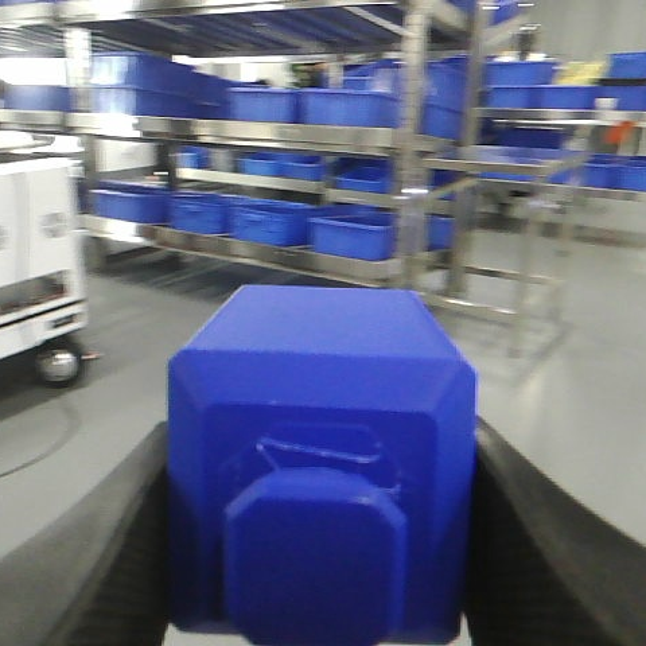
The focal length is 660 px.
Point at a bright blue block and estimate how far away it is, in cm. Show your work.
Location: (307, 386)
Endpoints: (168, 463), (472, 469)
Size in pixels = sqrt((472 - 168)**2 + (469 - 463)**2) = 304 px
Real size ~ 4.7 cm
Depth = focal length * real size / size in pixels = 660 * 4.7 / 304 = 10.2 cm
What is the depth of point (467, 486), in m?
0.103
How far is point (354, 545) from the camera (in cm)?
9.0
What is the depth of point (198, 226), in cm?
335.1
